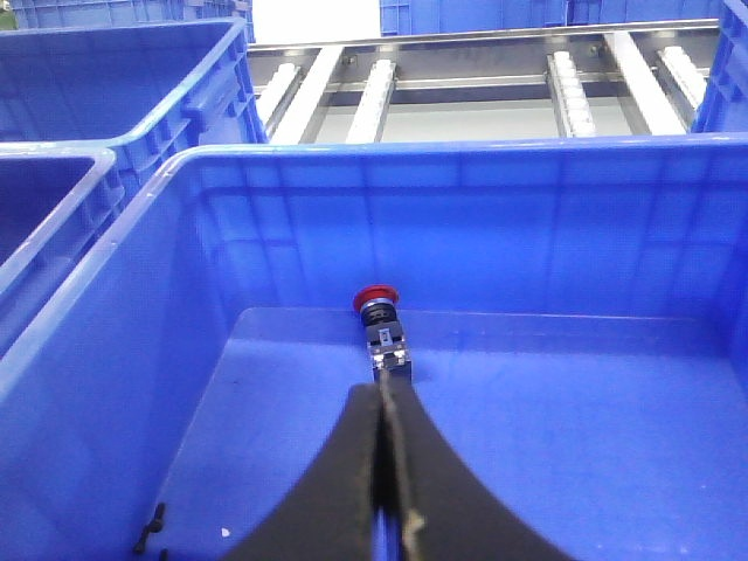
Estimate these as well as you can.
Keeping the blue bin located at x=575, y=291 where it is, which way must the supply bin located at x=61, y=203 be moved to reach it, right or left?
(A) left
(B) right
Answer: (B) right
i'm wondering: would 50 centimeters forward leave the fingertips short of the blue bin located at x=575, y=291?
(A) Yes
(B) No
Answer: (B) No
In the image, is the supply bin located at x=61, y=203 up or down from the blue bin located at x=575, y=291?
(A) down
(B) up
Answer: (B) up
